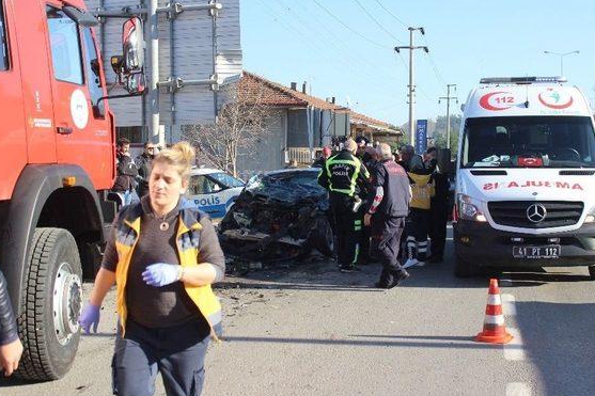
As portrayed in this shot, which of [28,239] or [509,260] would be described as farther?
[509,260]

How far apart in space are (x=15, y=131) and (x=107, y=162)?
5.72ft

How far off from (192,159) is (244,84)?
3763cm

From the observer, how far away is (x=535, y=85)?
10.7 meters

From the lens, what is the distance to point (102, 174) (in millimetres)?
6427

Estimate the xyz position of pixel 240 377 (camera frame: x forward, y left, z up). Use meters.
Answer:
(5.59, 0.44, -1.39)

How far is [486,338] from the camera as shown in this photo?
6489 millimetres

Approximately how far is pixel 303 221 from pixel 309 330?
13.3 feet

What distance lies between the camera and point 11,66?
489 cm

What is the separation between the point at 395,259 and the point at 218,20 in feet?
16.7

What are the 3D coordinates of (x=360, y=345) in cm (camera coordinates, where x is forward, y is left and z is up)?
(650, -57, -132)

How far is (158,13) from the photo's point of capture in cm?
1199

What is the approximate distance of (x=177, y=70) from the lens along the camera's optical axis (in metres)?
12.2

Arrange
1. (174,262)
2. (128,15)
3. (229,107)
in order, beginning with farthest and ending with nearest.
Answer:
1. (229,107)
2. (128,15)
3. (174,262)

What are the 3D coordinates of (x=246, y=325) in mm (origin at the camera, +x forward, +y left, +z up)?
(7419, 525, -1303)

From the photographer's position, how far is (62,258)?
531cm

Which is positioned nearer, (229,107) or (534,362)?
(534,362)

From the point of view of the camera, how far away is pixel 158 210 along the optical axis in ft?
11.5

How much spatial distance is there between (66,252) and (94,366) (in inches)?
42.5

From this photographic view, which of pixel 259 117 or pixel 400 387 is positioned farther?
pixel 259 117

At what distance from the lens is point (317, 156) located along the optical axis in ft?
58.4

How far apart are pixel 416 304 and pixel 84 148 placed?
4162 mm

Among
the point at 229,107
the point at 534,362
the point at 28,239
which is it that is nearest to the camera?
the point at 28,239
